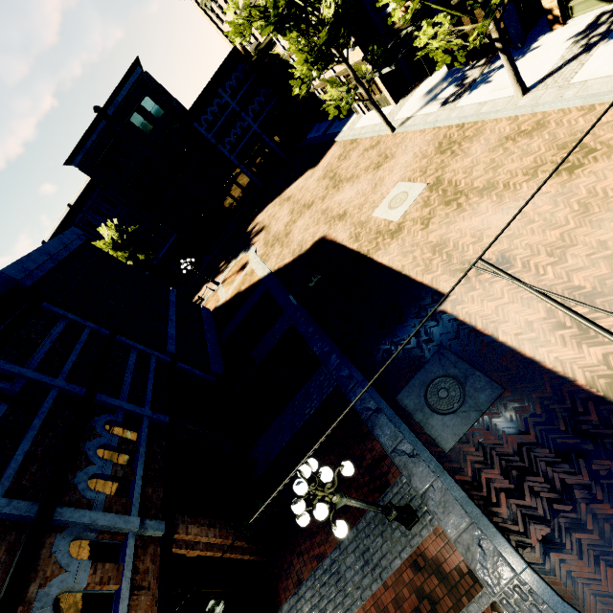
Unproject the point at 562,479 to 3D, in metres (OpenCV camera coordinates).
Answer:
(4.80, 3.24, 5.74)

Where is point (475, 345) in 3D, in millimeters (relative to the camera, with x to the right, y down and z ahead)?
(4525, 1038, 8203)

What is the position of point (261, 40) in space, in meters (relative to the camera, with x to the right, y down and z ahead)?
(-3.81, -22.24, 25.64)

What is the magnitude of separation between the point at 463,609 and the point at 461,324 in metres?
6.19

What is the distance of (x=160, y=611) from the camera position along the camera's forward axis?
6375mm

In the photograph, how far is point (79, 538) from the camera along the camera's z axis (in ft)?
22.0

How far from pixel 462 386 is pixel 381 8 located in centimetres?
1998

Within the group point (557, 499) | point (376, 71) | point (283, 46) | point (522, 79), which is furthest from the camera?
point (283, 46)

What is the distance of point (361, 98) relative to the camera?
21781mm

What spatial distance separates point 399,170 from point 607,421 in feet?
44.0

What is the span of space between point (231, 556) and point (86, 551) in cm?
378

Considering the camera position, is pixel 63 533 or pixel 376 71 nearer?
pixel 63 533

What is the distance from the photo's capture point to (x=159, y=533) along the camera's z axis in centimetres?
767

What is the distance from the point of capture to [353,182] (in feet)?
61.0

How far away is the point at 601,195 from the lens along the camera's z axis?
7883 mm

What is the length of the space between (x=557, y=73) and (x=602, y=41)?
1.27 meters

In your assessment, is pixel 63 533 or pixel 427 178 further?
pixel 427 178

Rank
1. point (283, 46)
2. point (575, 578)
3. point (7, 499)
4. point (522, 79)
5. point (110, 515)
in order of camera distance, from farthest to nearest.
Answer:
point (283, 46)
point (522, 79)
point (110, 515)
point (7, 499)
point (575, 578)

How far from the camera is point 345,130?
24109 millimetres

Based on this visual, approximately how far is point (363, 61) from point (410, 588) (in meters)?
23.6

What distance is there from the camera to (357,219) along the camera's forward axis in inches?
629

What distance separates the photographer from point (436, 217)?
1184 centimetres

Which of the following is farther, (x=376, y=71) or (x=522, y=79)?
(x=376, y=71)
